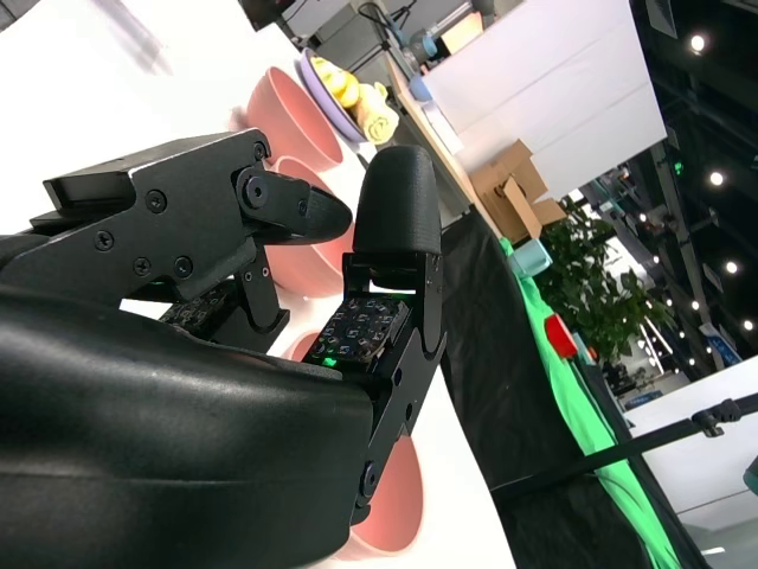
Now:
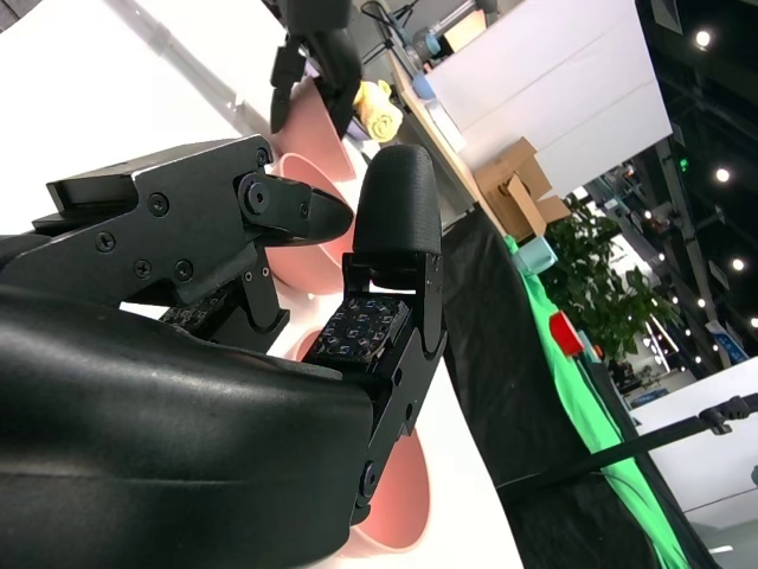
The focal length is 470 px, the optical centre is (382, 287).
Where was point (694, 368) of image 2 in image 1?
[688, 370]
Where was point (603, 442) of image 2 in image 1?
[597, 444]
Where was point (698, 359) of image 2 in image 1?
[691, 361]
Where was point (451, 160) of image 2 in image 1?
[447, 162]
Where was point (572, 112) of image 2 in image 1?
[568, 114]
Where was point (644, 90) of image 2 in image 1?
[640, 94]
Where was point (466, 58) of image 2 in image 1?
[463, 60]
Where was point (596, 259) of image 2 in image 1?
[591, 261]
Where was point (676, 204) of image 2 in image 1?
[671, 207]
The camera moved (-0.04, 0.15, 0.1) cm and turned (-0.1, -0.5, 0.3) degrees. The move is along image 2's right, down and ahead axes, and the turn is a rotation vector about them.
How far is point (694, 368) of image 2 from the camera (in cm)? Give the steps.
Match in image 1: (688, 370)
Lens distortion: small
Without the rotation = (688, 370) rotated by (0.1, 0.5, -0.3) degrees = (694, 368)
Parallax in x = 694 - 694 = 0 px, too small to triangulate
Depth ~ 477.5 cm
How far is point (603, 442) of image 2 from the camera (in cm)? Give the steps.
Match in image 1: (597, 444)
Lens distortion: small
Without the rotation = (597, 444) rotated by (0.1, 0.5, -0.3) degrees = (603, 443)
Parallax in y = 443 - 442 = 1 px, too small to triangulate
Depth ~ 82.2 cm
